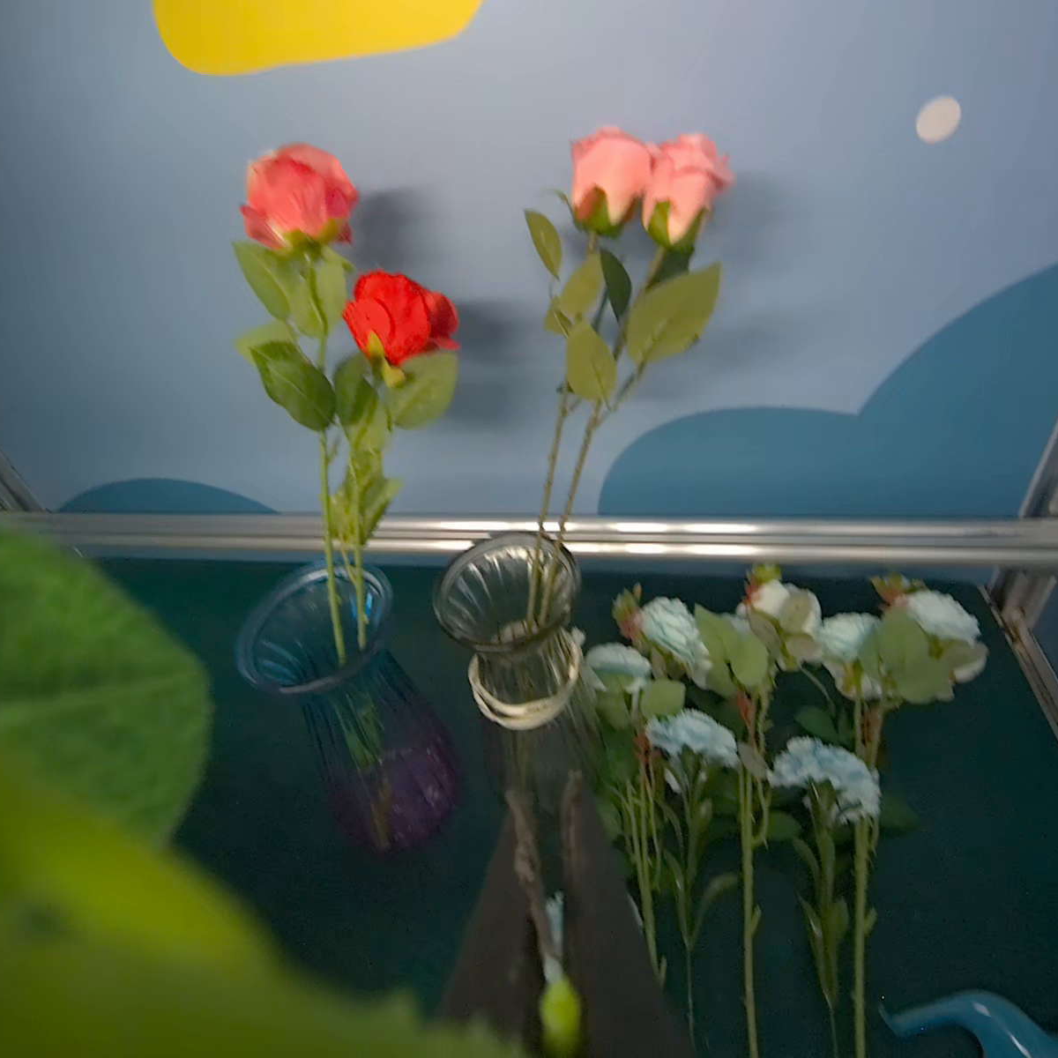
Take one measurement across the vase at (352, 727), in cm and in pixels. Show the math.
True size ≈ 22.4 cm
Opposite edges: (294, 572), (399, 849)
Size in pixels = √((399 − 294)² + (849 − 572)²) = 296 px
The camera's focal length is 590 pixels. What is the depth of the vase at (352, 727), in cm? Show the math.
Depth = focal length × true size ÷ size in pixels = 590 × 22.4 ÷ 296 = 44.6 cm
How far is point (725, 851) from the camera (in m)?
0.463
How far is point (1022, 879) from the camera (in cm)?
42.7
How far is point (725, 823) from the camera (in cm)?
46.8
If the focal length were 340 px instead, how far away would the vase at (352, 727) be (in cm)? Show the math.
Depth = focal length × true size ÷ size in pixels = 340 × 22.4 ÷ 296 = 25.7 cm
